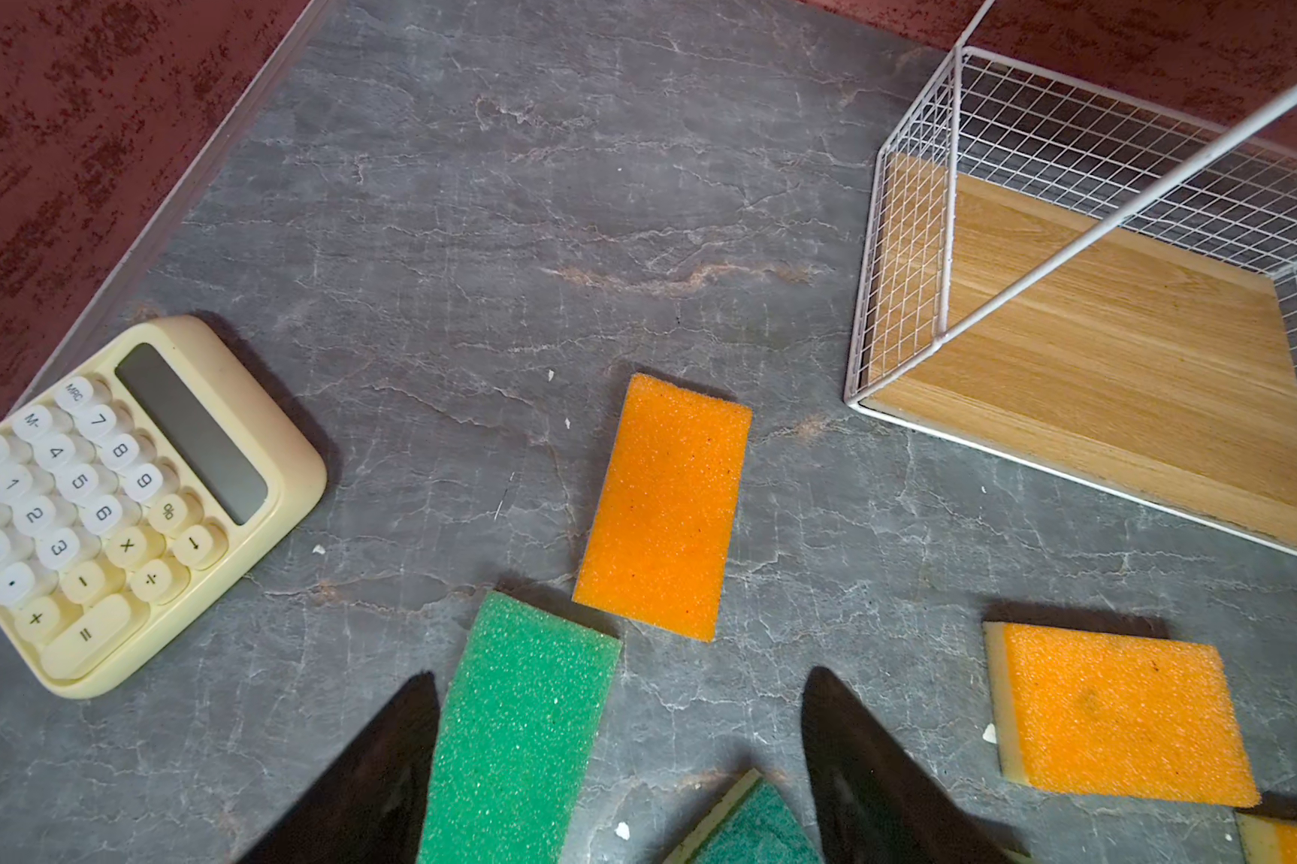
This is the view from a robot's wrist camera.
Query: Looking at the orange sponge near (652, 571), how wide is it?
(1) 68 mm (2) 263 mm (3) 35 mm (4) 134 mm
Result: 1
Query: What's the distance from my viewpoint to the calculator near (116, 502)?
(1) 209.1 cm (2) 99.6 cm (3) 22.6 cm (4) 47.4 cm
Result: 3
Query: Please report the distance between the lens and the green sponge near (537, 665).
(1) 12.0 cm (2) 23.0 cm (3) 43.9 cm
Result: 2
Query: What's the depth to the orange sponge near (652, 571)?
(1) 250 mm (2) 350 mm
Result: 1
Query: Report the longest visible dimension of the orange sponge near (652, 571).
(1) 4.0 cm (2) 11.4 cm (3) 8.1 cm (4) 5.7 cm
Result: 2
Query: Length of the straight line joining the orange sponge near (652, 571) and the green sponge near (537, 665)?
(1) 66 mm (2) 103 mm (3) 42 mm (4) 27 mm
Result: 1
